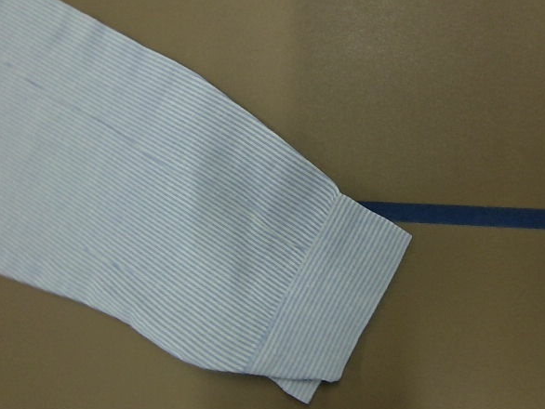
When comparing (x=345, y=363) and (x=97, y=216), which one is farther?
(x=97, y=216)

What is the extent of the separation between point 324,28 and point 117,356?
0.22 m

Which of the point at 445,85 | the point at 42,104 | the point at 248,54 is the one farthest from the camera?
the point at 42,104

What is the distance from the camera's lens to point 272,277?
0.773 feet

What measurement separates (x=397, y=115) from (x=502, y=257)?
0.295 ft

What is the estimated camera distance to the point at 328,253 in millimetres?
230

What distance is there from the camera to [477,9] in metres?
0.22

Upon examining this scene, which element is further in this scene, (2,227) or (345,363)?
(2,227)

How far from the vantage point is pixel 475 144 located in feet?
0.72

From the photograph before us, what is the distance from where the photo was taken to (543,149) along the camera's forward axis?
212 millimetres

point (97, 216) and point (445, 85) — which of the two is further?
point (97, 216)

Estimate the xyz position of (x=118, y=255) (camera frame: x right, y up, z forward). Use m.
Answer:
(-0.089, -0.029, 0.253)

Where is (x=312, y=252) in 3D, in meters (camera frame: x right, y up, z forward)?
(0.021, -0.026, 0.232)

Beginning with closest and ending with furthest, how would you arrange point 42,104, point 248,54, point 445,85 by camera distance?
point 445,85, point 248,54, point 42,104

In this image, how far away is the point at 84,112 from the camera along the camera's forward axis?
26.0 cm

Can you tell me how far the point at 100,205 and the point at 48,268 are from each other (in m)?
0.05

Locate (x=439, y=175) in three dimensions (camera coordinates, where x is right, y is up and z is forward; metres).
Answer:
(0.087, 0.015, 0.221)

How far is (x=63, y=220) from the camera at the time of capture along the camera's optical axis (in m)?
0.26

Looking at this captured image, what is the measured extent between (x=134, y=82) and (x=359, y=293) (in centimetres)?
17.6

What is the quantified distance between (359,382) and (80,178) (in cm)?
19.7

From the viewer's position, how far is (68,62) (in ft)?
0.86

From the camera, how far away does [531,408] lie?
8.31 inches

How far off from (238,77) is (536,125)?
15.8cm
